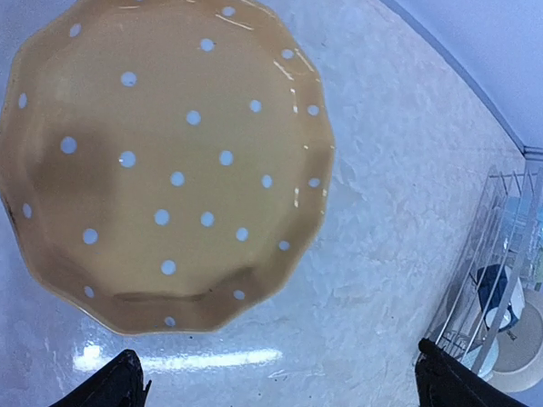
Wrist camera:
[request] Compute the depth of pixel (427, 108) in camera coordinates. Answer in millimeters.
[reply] about 350 millimeters
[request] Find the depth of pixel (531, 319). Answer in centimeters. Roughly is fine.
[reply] about 40 centimeters
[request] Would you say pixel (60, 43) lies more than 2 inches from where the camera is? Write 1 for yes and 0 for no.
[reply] 1
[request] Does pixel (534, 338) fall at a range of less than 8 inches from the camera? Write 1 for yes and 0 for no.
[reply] 0
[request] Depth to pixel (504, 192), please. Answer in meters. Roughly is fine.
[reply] about 0.55 meters
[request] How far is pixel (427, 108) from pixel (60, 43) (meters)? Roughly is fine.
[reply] about 0.38 meters
